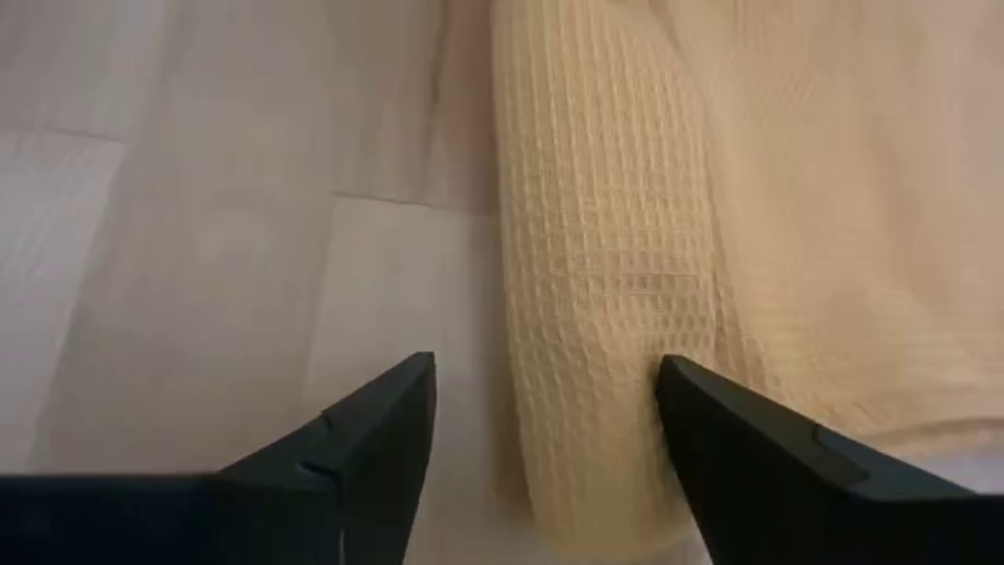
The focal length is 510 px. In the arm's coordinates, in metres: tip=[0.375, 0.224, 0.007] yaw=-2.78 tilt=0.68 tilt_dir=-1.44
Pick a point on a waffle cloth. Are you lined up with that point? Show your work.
Waffle cloth: at (750, 143)
Going straight down, the gripper lands at: (552, 371)
Offset right in the image ≈ 0.065 m
Offset up in the image ≈ 0.070 m
Image right, in the arm's axes = (cos(yaw), sin(yaw)) = (cos(-2.78), sin(-2.78)) = (-0.935, -0.354)
Image up, in the arm's axes = (-sin(yaw), cos(yaw)) = (0.354, -0.935)
Move = offset right × image right + offset up × image up = 0.065 × (-0.935, -0.354) + 0.070 × (0.354, -0.935) = (-0.036, -0.088) m
New position = tip + move = (0.375, 0.224) + (-0.036, -0.088) = (0.339, 0.136) m
Distance to move = √((-0.036)² + (-0.088)²) = 0.095 m
Lined up (within 0.02 m)? 0.095 ≥ 0.02, so no
